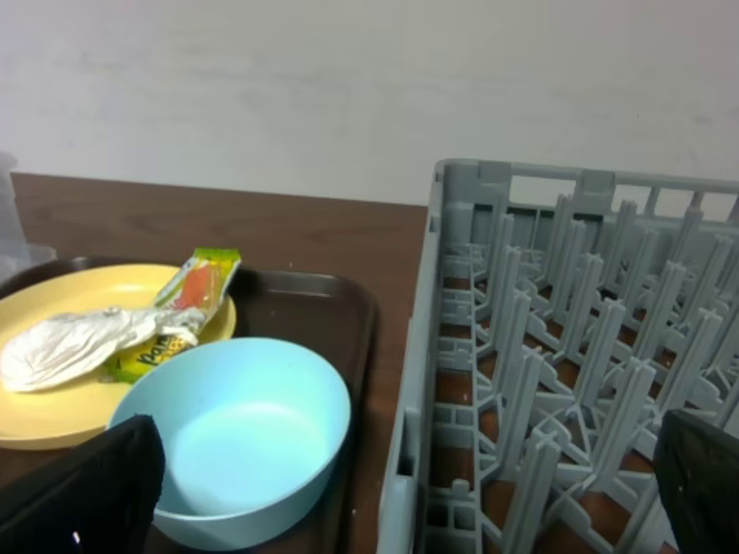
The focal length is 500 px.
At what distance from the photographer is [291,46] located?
53.4 centimetres

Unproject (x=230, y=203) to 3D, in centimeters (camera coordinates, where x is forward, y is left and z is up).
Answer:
(59.6, 16.2, 8.6)

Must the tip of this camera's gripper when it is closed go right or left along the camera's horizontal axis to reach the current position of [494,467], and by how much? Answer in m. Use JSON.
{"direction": "right", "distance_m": 0.063}

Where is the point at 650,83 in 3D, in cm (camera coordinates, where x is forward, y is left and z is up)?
(50.4, -29.5, 20.3)

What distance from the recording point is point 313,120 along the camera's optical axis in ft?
1.874

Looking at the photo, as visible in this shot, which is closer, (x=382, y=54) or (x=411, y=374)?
(x=411, y=374)

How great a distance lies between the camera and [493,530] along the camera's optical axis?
0.238 m

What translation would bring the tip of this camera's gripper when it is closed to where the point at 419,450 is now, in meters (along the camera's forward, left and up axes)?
(0.095, -0.014, -0.032)

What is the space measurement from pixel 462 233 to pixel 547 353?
0.163m

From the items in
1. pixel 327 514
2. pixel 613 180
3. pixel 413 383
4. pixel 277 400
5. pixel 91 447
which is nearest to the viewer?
pixel 91 447

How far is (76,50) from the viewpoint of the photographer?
0.570 m

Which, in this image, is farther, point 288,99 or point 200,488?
point 288,99

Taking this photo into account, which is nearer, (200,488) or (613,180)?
(200,488)

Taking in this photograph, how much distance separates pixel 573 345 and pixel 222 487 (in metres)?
0.249

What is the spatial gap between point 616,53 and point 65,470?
1.889ft

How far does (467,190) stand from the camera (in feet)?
1.528

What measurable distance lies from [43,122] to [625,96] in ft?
2.214

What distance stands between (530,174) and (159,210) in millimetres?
405

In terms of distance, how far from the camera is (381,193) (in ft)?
1.985

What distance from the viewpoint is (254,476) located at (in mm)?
273

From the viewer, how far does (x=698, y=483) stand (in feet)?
0.262

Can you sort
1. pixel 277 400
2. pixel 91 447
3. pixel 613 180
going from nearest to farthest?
pixel 91 447, pixel 277 400, pixel 613 180

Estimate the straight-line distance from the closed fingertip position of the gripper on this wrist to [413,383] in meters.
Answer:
0.109

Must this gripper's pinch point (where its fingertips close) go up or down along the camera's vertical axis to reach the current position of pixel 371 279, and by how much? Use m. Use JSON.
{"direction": "up", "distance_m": 0.032}

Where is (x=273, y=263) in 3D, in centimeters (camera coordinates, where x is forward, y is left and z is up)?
(48.1, 9.0, 1.2)

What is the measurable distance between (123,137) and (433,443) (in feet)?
1.763

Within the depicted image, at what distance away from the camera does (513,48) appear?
0.504m
